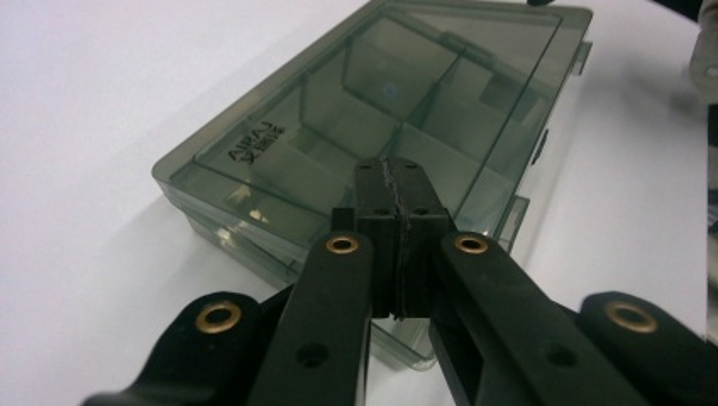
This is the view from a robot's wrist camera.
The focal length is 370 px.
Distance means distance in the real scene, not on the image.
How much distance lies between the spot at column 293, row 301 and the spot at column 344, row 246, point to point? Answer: 0.9 inches
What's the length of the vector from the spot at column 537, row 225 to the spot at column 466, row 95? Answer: 3.6 inches
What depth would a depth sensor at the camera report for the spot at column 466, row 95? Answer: 8.8 inches
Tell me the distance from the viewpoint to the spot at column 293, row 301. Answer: 2.5 inches
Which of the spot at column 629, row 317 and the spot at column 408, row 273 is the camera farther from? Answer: the spot at column 408, row 273
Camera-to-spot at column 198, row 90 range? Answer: 9.3 inches
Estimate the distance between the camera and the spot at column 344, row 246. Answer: 3.2 inches
